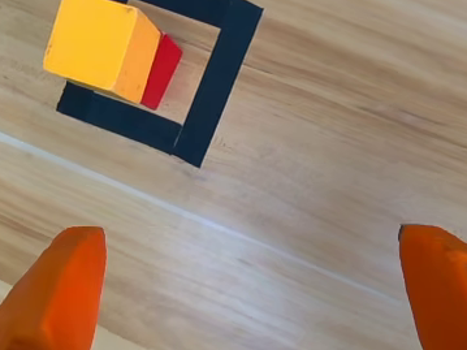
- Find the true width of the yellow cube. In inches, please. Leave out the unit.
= 2.0
